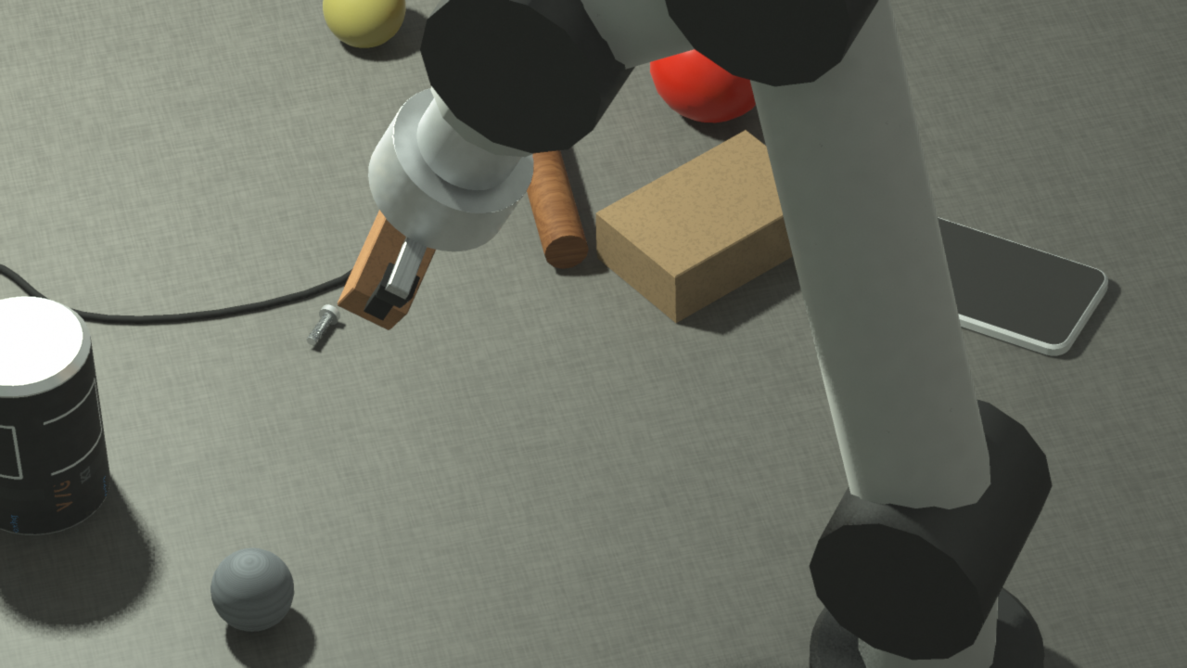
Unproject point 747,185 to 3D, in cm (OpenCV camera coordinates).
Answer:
(8.6, -8.3, 248.4)

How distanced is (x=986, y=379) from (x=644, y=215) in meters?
0.211

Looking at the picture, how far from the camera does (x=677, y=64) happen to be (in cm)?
253.6

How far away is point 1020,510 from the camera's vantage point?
2.154 meters

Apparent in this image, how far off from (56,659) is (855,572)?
429 millimetres

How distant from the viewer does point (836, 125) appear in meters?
1.980

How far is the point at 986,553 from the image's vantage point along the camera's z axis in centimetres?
212.6

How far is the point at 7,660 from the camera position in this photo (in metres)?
2.286

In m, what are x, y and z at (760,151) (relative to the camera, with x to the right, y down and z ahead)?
(0.094, -0.102, 2.504)

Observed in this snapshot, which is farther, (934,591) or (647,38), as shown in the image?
(934,591)

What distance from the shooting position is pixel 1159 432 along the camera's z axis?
2.384 metres

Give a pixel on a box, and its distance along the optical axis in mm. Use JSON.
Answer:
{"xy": [697, 228], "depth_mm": 2458}

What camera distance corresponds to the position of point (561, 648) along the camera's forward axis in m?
2.282

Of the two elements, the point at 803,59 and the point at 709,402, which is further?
the point at 709,402

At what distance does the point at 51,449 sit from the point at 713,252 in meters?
0.387

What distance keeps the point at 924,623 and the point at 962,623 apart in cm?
2.1

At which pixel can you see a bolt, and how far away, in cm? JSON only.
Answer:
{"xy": [325, 320], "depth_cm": 245.3}

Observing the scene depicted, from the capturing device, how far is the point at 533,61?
1.996m

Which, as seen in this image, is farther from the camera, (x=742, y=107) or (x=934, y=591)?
(x=742, y=107)
